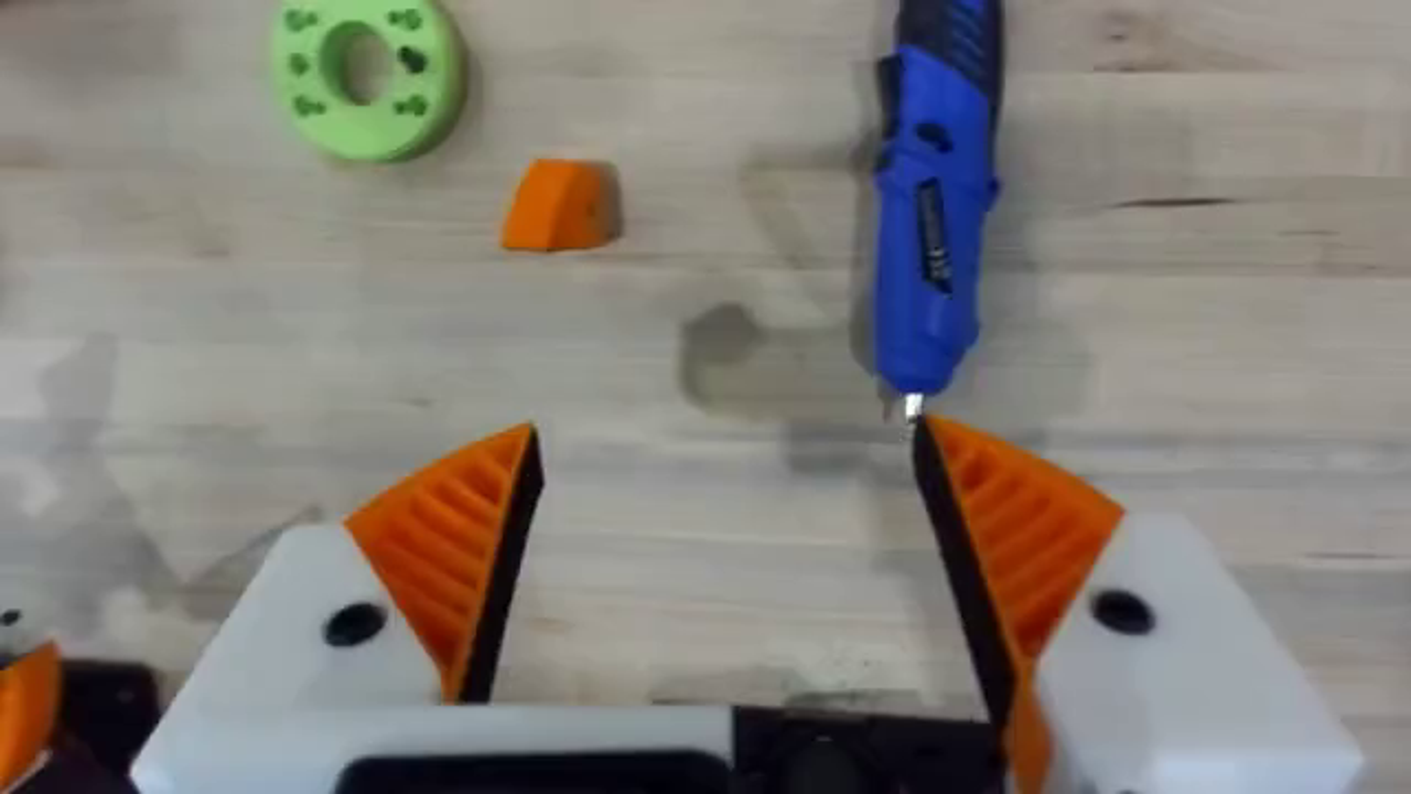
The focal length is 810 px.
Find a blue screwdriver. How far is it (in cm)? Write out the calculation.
Pixel: (942, 73)
Endpoints: (879, 210), (985, 212)
Span in pixels = √((985 − 879)² + (212 − 210)²) = 106 px
Real span ≈ 4.5 cm
Depth = focal length × real span ÷ span in pixels = 810 × 4.5 ÷ 106 = 34.4 cm
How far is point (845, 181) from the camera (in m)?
0.388
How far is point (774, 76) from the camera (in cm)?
38.1
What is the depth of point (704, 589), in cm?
44.1
